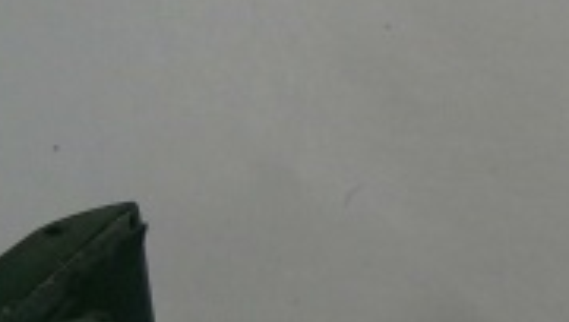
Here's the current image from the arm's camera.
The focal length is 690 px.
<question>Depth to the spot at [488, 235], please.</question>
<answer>Close to 6.2 inches.</answer>
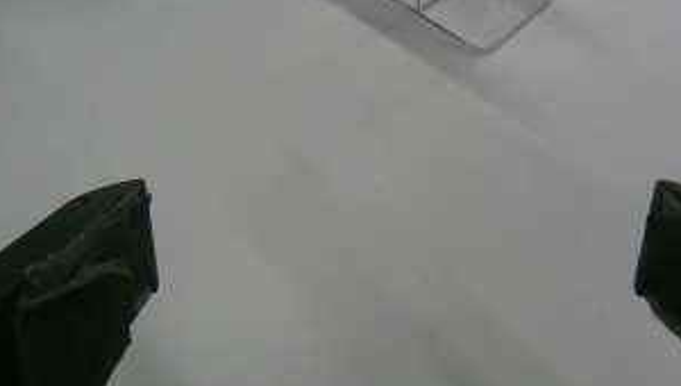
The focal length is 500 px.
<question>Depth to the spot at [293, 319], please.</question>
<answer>Close to 7.0 inches.</answer>
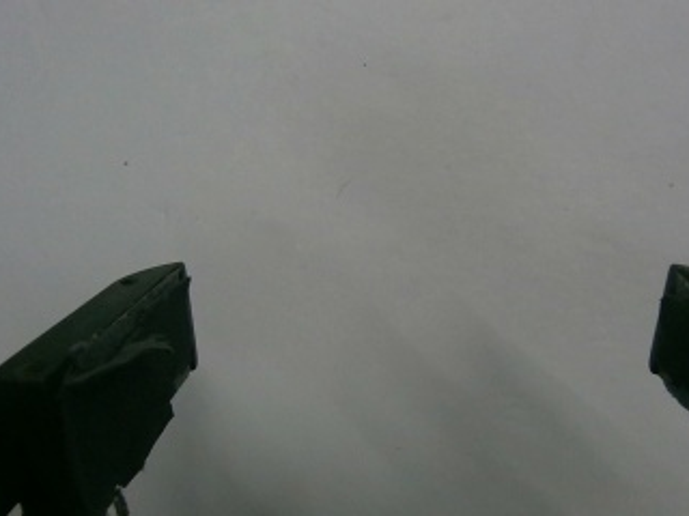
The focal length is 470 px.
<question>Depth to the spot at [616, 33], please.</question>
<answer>Close to 6.7 inches.</answer>
